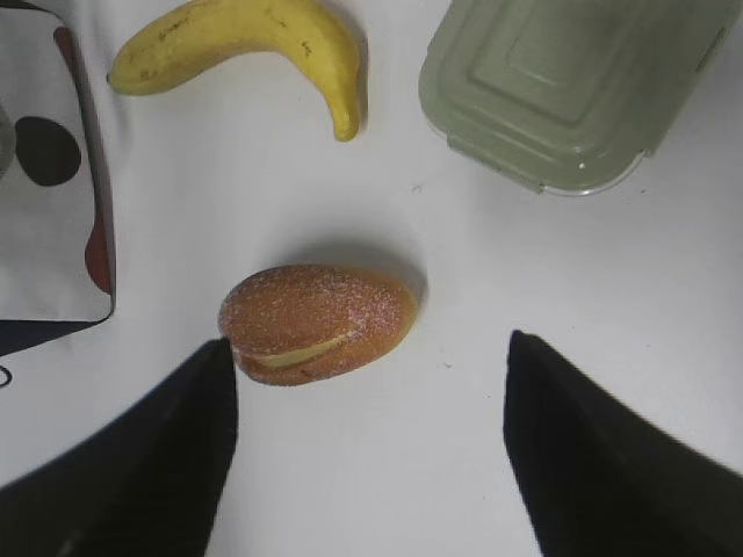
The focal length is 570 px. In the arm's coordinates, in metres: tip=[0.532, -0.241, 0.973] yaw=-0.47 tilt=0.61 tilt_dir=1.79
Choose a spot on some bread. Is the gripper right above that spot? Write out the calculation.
Bread: at (316, 322)
Spot straight below the gripper: (507, 316)
Error right in the image ≈ -0.083 m
Error up in the image ≈ -0.001 m
Image right, in the arm's axes = (cos(yaw), sin(yaw)) = (cos(-0.47), sin(-0.47)) = (0.892, -0.453)
Image up, in the arm's axes = (-sin(yaw), cos(yaw)) = (0.453, 0.892)
Move = error right × image right + error up × image up = -0.083 × (0.892, -0.453) + (-0.001) × (0.453, 0.892) = (-0.074, 0.037) m
Goal = tip + move = (0.532, -0.241) + (-0.074, 0.037) = (0.458, -0.204) m
Length of the move = √((-0.074)² + 0.037²) = 0.083 m
Lined up (within 0.02 m)? 0.083 ≥ 0.02, so no
